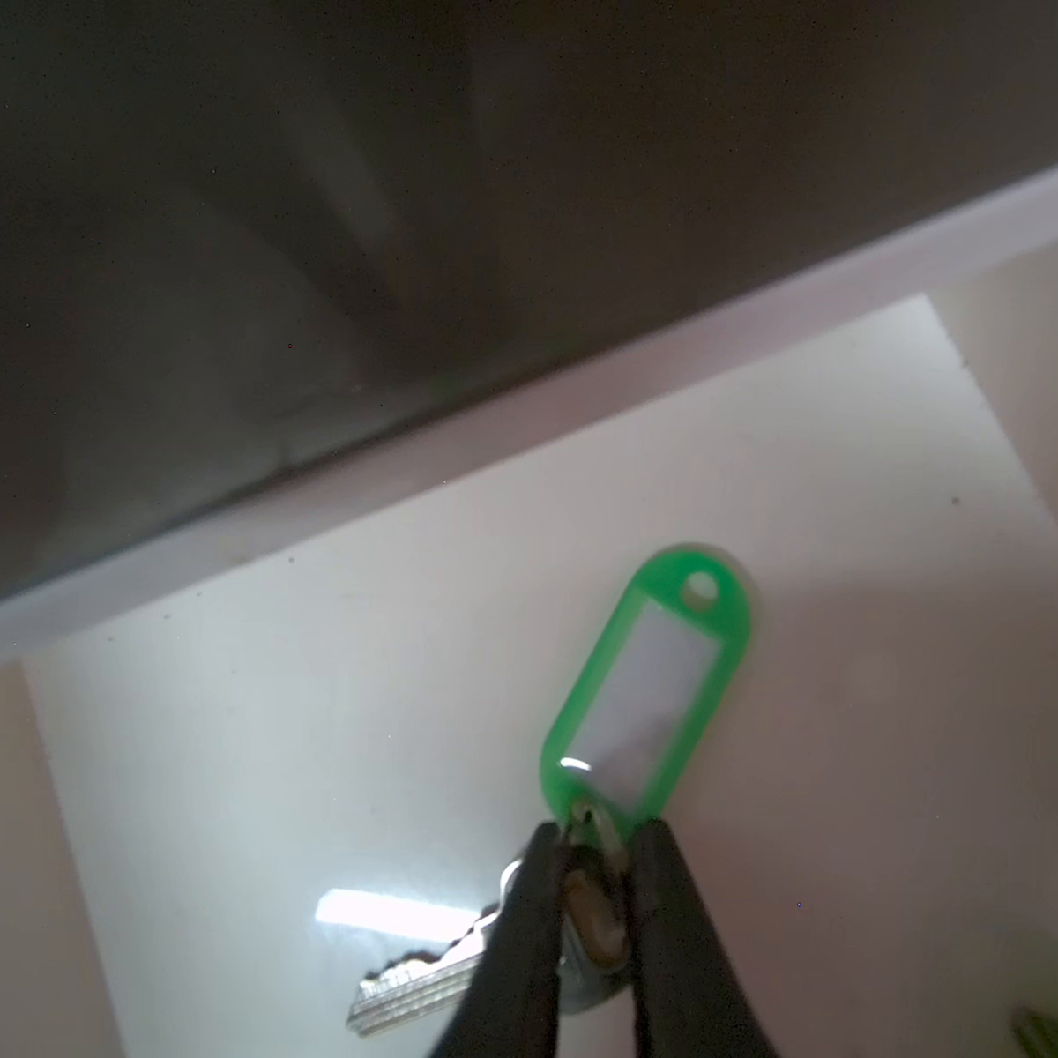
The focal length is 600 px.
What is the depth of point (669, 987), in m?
0.064
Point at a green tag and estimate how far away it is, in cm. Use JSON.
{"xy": [592, 743], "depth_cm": 12.6}
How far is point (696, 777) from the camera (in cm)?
14.1
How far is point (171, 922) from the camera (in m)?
0.105
